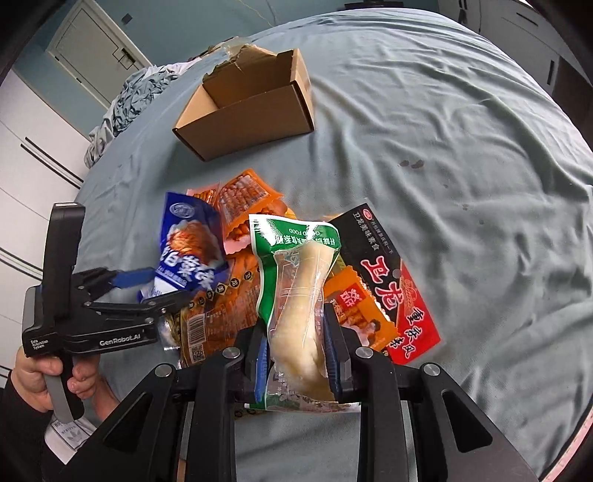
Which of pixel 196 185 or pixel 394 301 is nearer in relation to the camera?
pixel 394 301

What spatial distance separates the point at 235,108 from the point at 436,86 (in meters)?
0.284

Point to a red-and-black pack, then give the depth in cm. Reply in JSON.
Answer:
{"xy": [393, 282], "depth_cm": 16.4}

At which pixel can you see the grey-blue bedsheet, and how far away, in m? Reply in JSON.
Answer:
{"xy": [463, 167], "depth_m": 0.176}

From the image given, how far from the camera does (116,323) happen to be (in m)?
0.115

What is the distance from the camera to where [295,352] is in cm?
8.5

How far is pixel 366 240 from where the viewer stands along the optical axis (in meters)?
0.174

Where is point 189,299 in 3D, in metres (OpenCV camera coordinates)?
(-0.098, 0.042, 0.191)

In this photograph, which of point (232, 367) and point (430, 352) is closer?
point (232, 367)

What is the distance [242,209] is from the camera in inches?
7.95

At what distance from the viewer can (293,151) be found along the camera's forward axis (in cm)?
25.5

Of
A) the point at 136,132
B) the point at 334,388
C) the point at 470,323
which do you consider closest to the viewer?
the point at 334,388

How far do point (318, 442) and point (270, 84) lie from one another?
0.451 metres

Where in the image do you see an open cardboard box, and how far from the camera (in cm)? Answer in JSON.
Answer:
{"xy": [252, 115], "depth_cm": 22.9}

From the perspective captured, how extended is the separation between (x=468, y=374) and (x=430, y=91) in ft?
1.113

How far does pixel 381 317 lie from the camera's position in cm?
15.2

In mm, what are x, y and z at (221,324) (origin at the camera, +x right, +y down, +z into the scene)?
(-62, 58, 176)

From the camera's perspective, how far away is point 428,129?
0.203m

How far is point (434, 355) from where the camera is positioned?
0.460 ft

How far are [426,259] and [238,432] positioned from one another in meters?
0.230
